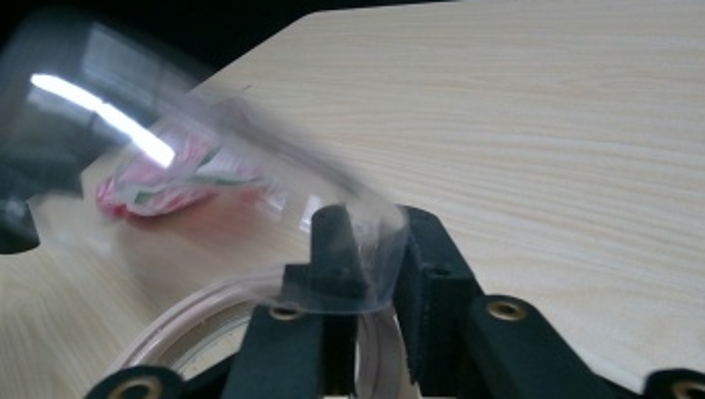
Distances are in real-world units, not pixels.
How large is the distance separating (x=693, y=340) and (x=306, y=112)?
13.20 inches

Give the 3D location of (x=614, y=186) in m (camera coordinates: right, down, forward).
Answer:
(0.137, -0.007, 0.238)

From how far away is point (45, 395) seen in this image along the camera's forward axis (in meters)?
0.244

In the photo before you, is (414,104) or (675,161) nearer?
(675,161)

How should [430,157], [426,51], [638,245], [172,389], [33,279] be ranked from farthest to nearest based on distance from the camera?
[426,51], [33,279], [430,157], [638,245], [172,389]

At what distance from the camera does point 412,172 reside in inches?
11.82

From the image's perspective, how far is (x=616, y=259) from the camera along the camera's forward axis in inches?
8.03

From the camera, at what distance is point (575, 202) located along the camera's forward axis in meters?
0.237

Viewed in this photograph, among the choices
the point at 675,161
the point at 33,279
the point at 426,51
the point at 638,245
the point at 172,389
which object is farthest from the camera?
the point at 426,51

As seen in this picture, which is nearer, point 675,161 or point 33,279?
point 675,161

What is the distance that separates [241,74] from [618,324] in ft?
1.680

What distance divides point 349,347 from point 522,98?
0.300m

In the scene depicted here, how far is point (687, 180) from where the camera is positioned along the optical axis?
0.744ft

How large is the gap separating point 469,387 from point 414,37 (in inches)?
18.14

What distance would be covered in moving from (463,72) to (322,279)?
353 millimetres

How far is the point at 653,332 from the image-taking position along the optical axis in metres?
0.175

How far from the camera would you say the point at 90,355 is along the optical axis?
0.849 ft

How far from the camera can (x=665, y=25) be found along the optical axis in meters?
0.346

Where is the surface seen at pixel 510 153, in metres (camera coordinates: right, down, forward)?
(0.099, -0.029, 0.284)

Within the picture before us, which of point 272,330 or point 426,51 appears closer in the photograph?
point 272,330

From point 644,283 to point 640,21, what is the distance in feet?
0.877

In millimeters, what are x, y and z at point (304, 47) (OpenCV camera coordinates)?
(-62, -194, 572)

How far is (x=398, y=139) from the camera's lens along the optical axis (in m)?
0.337
